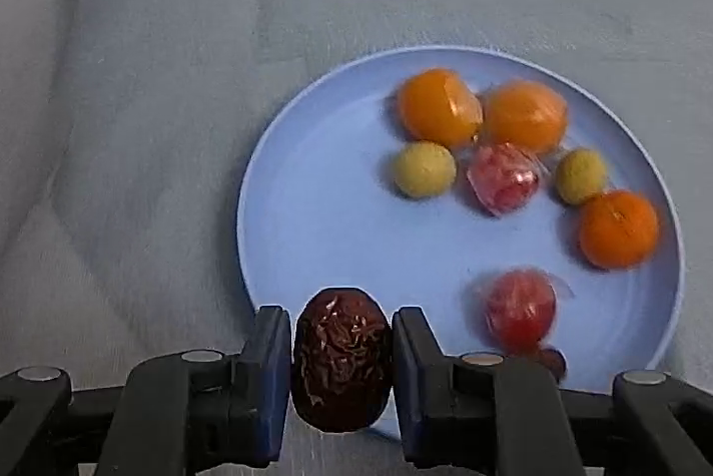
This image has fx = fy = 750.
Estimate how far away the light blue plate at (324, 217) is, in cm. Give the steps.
Actual span ~ 20.0 cm
Edges: (256, 148), (682, 257)
Apparent span = sqrt((682 - 256)**2 + (257 - 148)**2) = 440 px
Distance from the camera = focal length * actual span / apparent span = 750 * 20.0 / 440 = 34.1 cm
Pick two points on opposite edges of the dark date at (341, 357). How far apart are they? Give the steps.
Actual span ~ 2.9 cm
Edges: (341, 288), (341, 432)
Apparent span = 432 - 288 = 144 px
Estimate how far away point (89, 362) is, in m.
0.271
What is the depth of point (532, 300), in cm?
29.7
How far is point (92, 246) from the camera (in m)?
0.324
